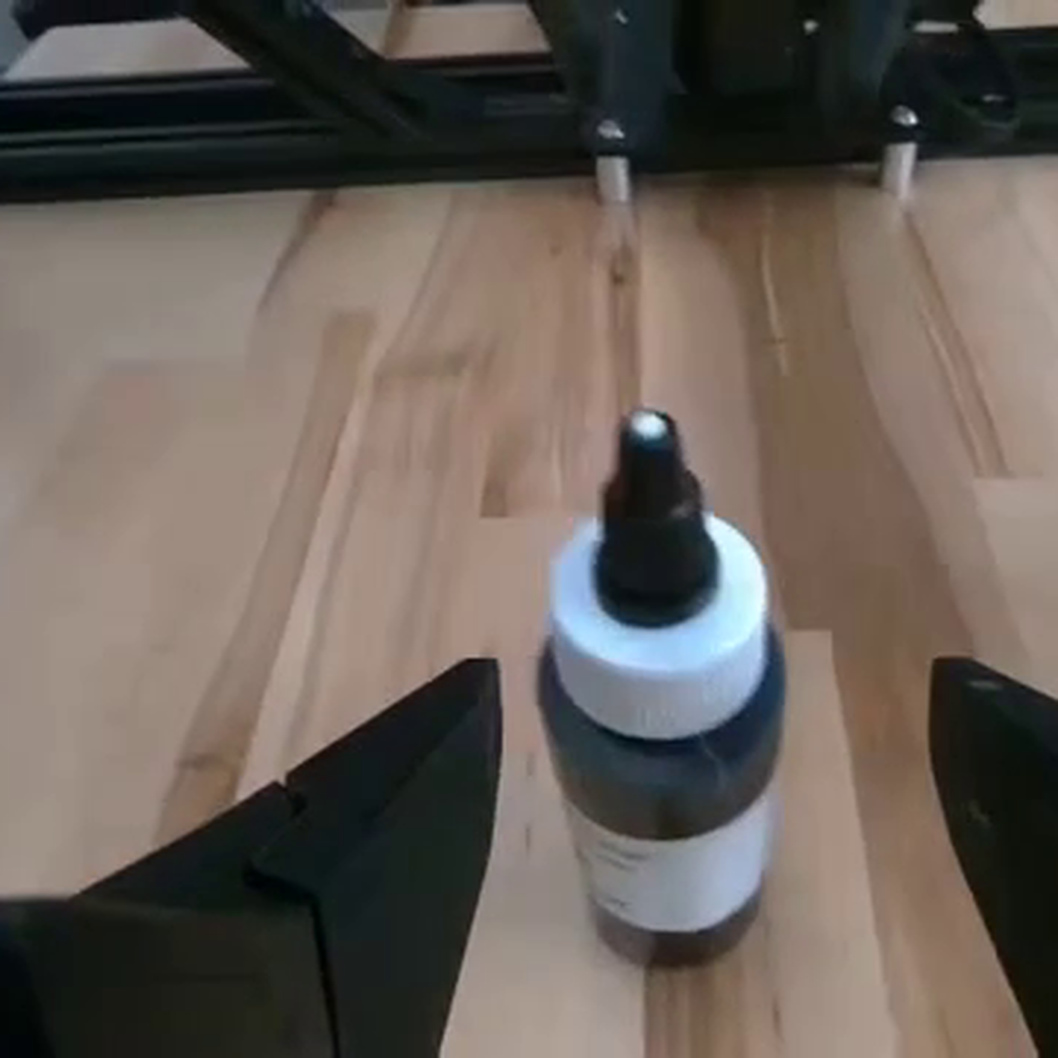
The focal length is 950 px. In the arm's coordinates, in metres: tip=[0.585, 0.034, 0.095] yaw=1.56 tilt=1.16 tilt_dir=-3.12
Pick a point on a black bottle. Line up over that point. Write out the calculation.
Black bottle: pixel (659, 721)
Going straight down, the gripper lands at: (728, 729)
Error right in the image ~ -0.008 m
Error up in the image ~ -0.001 m
Image right, in the arm's axes = (cos(yaw), sin(yaw)) = (cos(1.56), sin(1.56)) = (0.011, 1.000)
Image up, in the arm's axes = (-sin(yaw), cos(yaw)) = (-1.000, 0.011)
Move = error right * image right + error up * image up = -0.008 * (0.011, 1.000) + (-0.001) * (-1.000, 0.011) = (0.001, -0.008) m
Target = tip + move = (0.585, 0.034) + (0.001, -0.008) = (0.586, 0.026) m
Distance to move = sqrt(0.001**2 + (-0.008)**2) = 0.008 m
Lined up before moving (within 0.02 m)? 0.008 < 0.02, so yes
